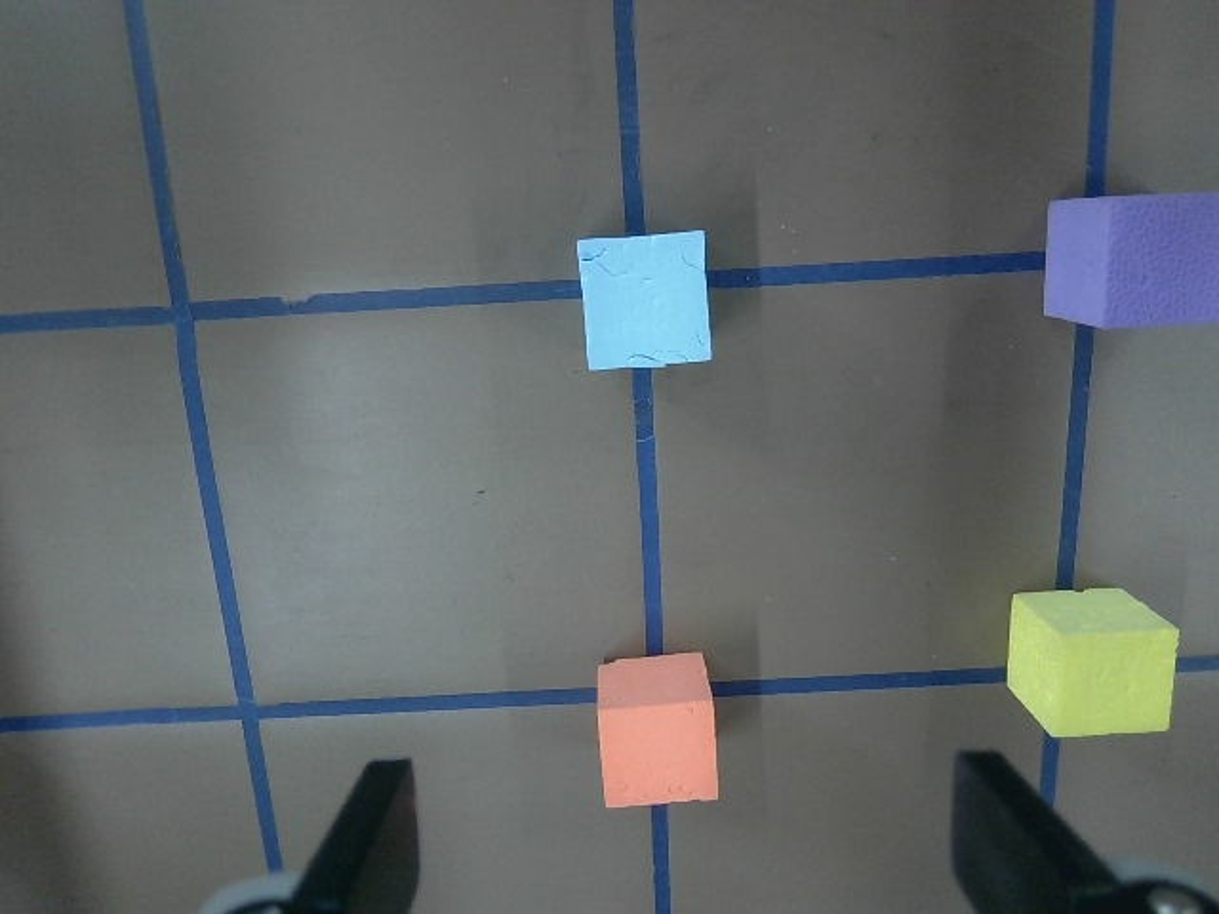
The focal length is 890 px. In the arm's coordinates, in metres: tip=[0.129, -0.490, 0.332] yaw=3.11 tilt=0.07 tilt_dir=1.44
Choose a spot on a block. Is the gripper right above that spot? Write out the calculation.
Block: pixel (1090, 655)
Where the gripper would land: (640, 452)
Offset right in the image ≈ 0.226 m
Offset up in the image ≈ -0.101 m
Image right, in the arm's axes = (cos(yaw), sin(yaw)) = (cos(3.11), sin(3.11)) = (-1.000, 0.032)
Image up, in the arm's axes = (-sin(yaw), cos(yaw)) = (-0.032, -1.000)
Move = offset right × image right + offset up × image up = 0.226 × (-1.000, 0.032) + (-0.101) × (-0.032, -1.000) = (-0.223, 0.108) m
Goal = tip + move = (0.129, -0.490) + (-0.223, 0.108) = (-0.094, -0.382) m
Length of the move = √((-0.223)² + 0.108²) = 0.248 m
Lined up (within 0.02 m)? 0.248 ≥ 0.02, so no
